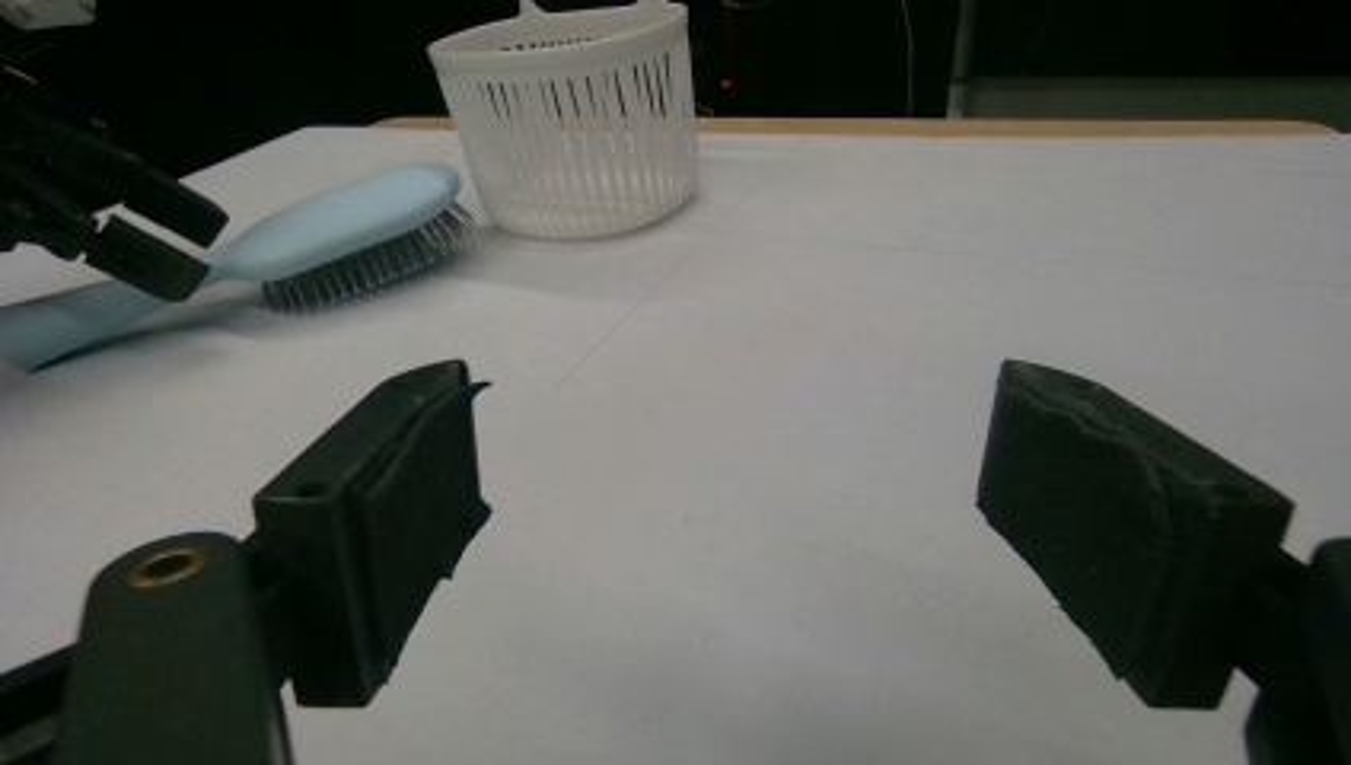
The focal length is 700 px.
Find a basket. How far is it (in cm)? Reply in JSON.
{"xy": [565, 84], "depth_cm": 30.8}
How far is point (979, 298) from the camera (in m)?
0.267
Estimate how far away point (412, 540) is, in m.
0.077
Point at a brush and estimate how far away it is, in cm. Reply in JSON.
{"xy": [374, 231], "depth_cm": 32.2}
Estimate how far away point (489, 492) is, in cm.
21.7
